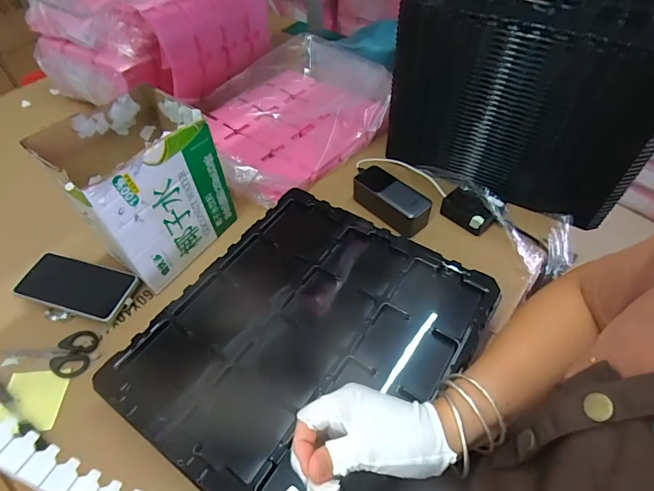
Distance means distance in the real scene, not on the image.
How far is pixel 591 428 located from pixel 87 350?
22.27 inches

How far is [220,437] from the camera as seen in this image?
40.4 centimetres

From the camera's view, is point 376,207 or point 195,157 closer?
point 195,157

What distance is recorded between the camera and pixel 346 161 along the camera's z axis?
29.39 inches

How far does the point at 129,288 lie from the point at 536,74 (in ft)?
2.065

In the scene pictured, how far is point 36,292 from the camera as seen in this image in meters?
0.564

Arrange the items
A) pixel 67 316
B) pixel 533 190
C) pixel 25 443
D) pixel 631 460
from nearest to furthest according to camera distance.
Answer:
1. pixel 631 460
2. pixel 25 443
3. pixel 67 316
4. pixel 533 190

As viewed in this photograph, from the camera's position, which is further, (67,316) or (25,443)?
(67,316)

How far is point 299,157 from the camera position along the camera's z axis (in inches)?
28.77

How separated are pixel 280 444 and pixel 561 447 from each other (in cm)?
25.2

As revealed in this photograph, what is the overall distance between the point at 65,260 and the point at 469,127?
0.656 m

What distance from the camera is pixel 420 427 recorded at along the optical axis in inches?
11.82

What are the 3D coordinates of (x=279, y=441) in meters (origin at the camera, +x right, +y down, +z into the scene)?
(-0.048, 0.197, 0.398)

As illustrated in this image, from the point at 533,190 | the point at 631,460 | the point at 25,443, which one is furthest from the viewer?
the point at 533,190

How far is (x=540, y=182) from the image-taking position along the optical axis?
59.2 cm

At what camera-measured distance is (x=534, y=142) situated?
1.831 ft

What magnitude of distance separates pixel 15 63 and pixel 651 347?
95.53 inches

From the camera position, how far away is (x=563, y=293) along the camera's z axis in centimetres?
38.4

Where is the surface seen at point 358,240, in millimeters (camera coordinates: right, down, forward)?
(45, -7, 562)

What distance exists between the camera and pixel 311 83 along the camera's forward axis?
0.891 meters

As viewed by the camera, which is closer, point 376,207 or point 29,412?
point 29,412

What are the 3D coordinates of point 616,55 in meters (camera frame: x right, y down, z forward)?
(0.332, -0.218, 0.451)

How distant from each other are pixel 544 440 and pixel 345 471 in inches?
5.65
